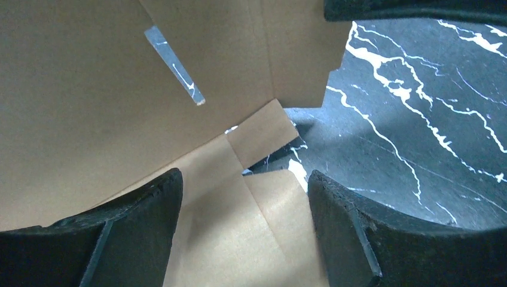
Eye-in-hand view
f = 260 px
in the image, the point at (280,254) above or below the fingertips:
below
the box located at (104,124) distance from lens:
11 cm
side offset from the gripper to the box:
6 cm to the left
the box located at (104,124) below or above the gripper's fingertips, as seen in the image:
above
